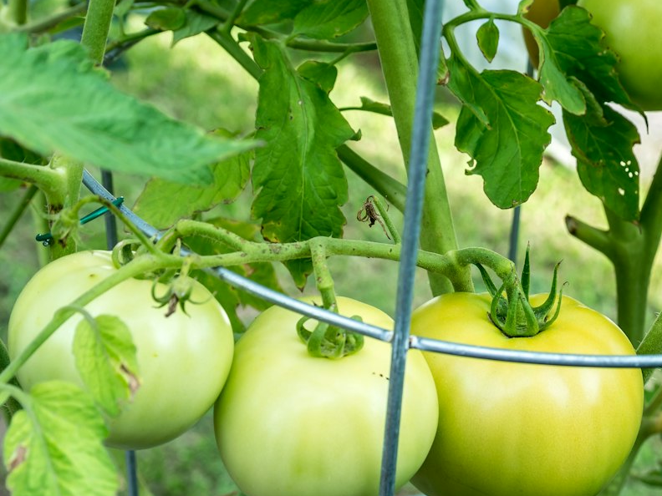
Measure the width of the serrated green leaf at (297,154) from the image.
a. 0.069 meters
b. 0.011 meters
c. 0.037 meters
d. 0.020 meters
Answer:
c
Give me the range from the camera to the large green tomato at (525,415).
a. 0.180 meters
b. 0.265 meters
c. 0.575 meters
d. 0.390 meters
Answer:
c
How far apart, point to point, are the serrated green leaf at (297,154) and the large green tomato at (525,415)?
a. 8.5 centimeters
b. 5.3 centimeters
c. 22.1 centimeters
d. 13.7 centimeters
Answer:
d
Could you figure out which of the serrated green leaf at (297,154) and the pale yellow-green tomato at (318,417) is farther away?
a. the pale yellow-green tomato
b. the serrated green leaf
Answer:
b
